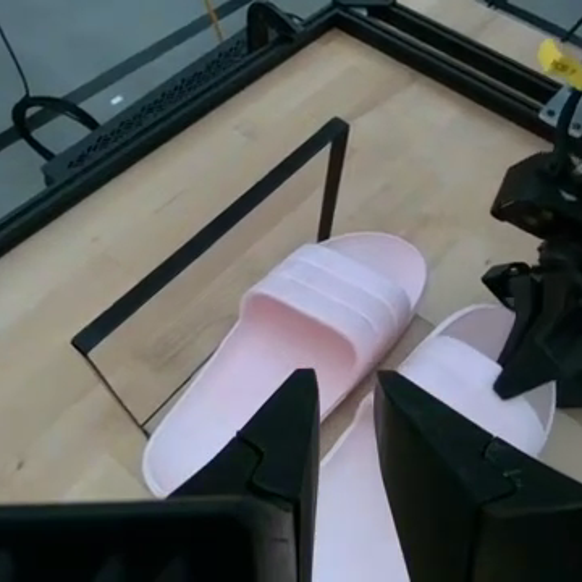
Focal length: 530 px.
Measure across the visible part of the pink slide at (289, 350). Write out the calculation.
True size ≈ 25.1 cm
Edge pixels: (150, 490), (401, 239)
Size in the image = √((401 - 150)² + (490 - 239)²) = 355 px
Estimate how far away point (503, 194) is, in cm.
32.0
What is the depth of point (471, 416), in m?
0.30
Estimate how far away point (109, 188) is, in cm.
50.8
